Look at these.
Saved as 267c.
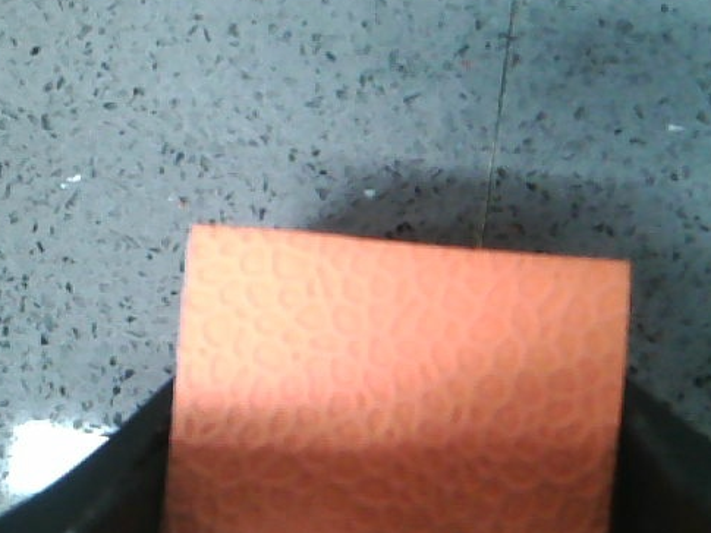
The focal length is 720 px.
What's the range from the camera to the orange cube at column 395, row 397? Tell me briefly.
Looks like 0.095m.

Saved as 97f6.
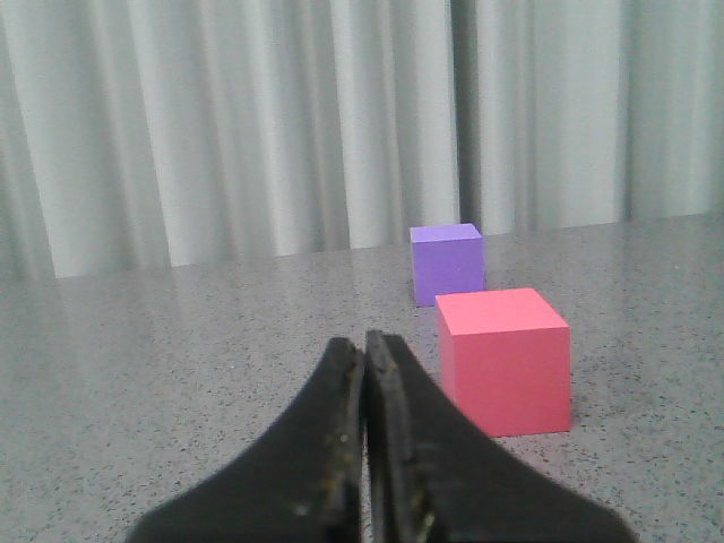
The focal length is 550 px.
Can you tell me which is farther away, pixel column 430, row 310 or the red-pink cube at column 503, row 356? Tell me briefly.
It would be pixel column 430, row 310.

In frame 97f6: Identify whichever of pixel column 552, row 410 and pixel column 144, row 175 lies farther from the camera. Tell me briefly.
Pixel column 144, row 175 is more distant.

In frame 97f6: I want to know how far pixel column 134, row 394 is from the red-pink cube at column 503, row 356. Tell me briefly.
It's about 0.253m.

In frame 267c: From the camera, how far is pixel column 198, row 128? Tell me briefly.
Its depth is about 0.164m.

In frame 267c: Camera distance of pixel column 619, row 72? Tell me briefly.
I'd estimate 0.157m.

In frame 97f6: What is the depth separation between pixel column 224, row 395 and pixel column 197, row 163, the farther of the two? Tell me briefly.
Pixel column 197, row 163 sits 0.332m further back.

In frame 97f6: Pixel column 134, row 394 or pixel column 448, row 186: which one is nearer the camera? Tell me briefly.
Pixel column 134, row 394 is closest.

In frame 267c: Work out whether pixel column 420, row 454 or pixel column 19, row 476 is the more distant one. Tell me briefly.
Probably pixel column 19, row 476.

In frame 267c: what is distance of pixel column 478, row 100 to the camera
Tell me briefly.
Looks like 0.159m.

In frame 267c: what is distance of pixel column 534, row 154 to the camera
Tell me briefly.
Approximately 0.158m.

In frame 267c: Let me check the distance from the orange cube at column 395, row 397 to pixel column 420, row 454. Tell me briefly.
Approximately 0.008m.

